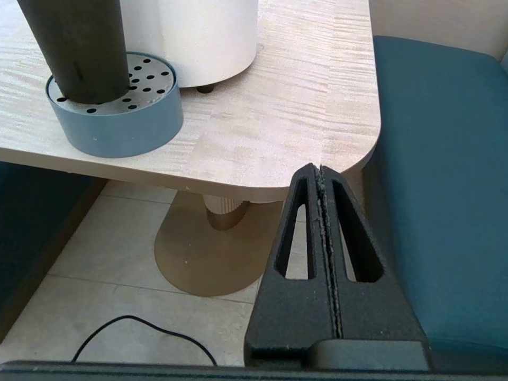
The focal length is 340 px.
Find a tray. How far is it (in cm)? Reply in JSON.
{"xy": [119, 127], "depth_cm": 31.0}
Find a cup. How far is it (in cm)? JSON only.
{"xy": [78, 47], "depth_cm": 27.2}
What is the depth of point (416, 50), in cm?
126.6
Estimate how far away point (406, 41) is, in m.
1.310
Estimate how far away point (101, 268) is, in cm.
103.9
